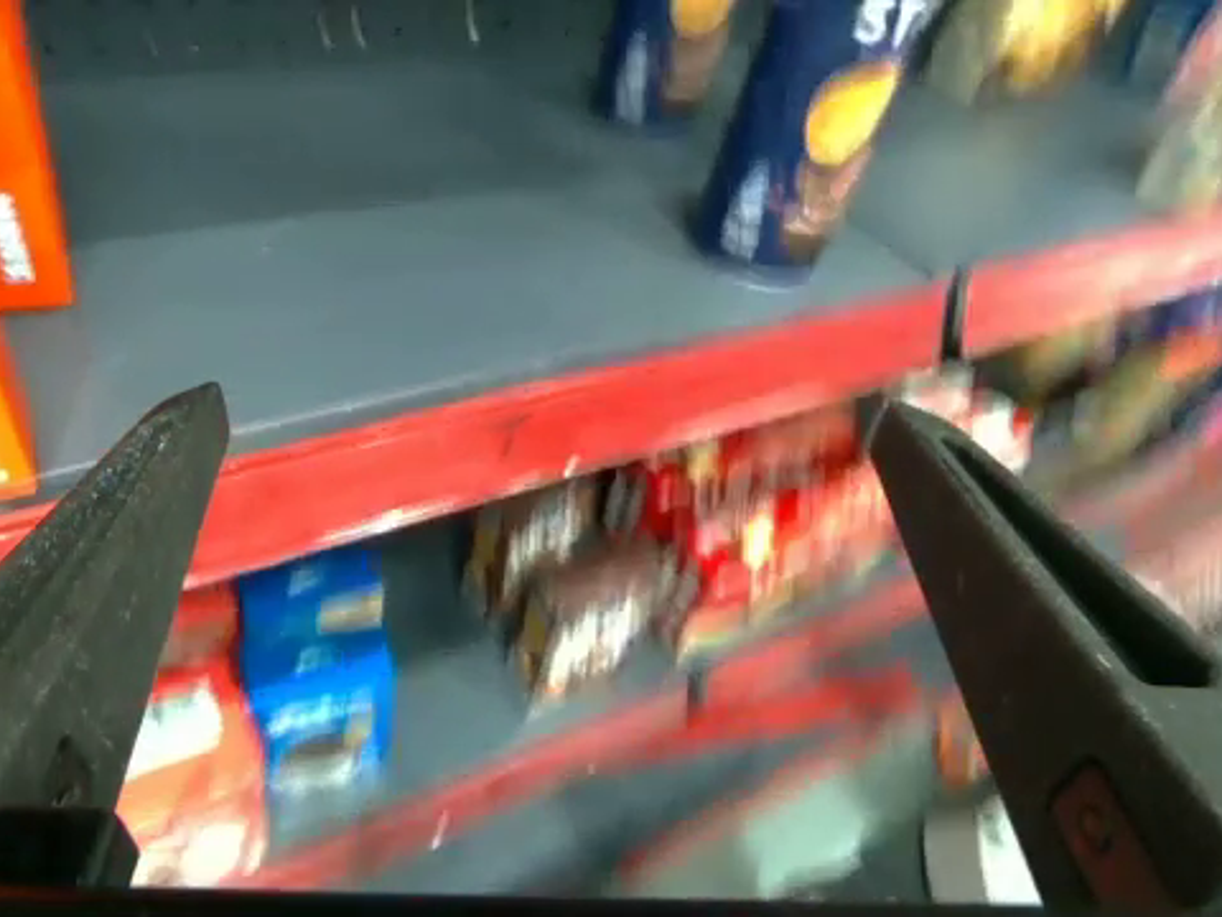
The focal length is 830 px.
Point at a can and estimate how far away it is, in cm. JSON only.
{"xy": [826, 72], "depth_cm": 33.4}
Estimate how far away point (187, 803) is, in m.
0.465
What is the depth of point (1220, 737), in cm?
7.3
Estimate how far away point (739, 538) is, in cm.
70.4
